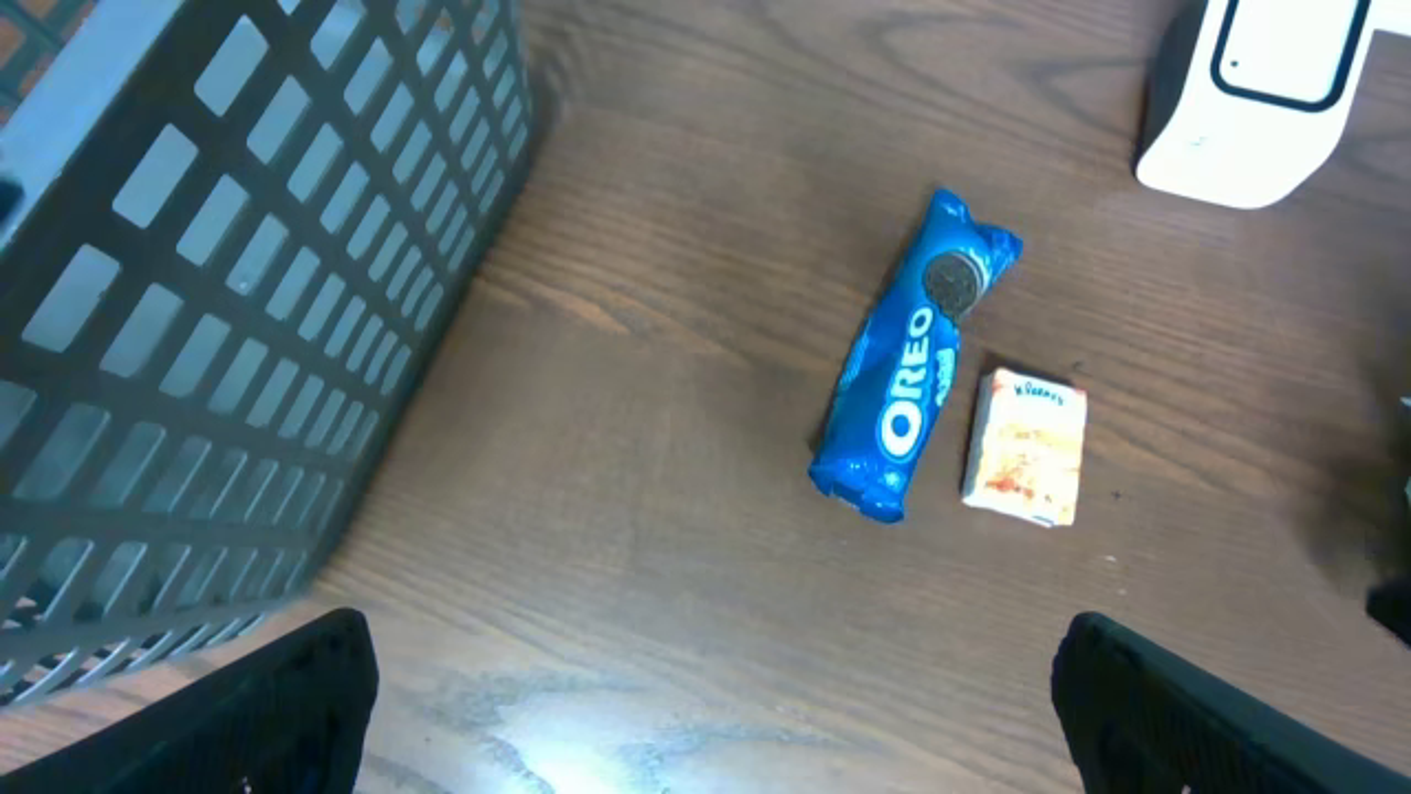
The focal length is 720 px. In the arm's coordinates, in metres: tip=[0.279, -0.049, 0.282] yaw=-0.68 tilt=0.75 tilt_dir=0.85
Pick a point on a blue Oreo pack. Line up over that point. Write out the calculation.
Blue Oreo pack: pixel (898, 373)
Going straight down, the gripper lands at: (688, 622)
Gap right in the picture ≈ 0.111 m
Gap up in the picture ≈ 0.130 m
Picture right, in the arm's axes = (cos(yaw), sin(yaw)) = (cos(-0.68), sin(-0.68)) = (0.778, -0.629)
Picture up, in the arm's axes = (-sin(yaw), cos(yaw)) = (0.629, 0.778)
Move = gap right × picture right + gap up × picture up = 0.111 × (0.778, -0.629) + 0.130 × (0.629, 0.778) = (0.168, 0.031) m
Target = tip + move = (0.279, -0.049) + (0.168, 0.031) = (0.447, -0.018) m
Distance to move = √(0.168² + 0.031²) = 0.171 m
Already lined up (within 0.02 m)? 0.171 ≥ 0.02, so no
